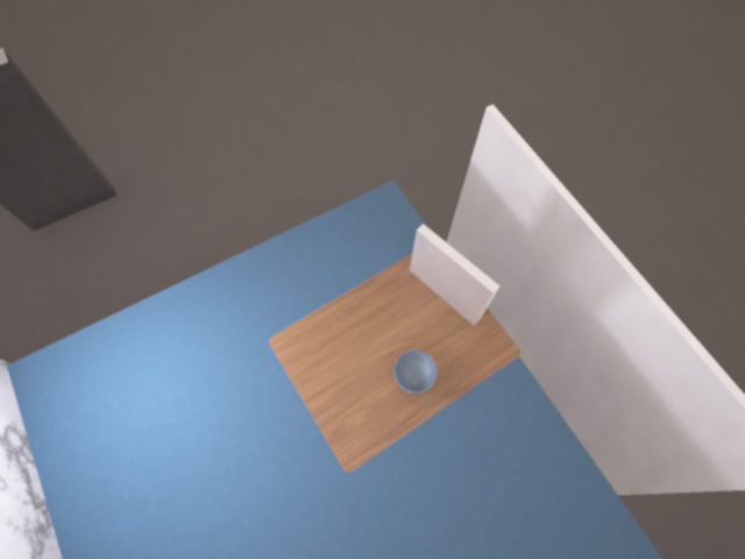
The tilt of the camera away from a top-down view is 24 deg.
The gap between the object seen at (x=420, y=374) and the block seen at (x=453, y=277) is 136 millimetres.
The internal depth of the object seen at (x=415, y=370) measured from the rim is 35 millimetres.
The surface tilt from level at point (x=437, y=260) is 90 deg.
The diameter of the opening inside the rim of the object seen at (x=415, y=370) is 90 millimetres.
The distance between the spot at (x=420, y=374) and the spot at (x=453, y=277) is 229 millimetres.
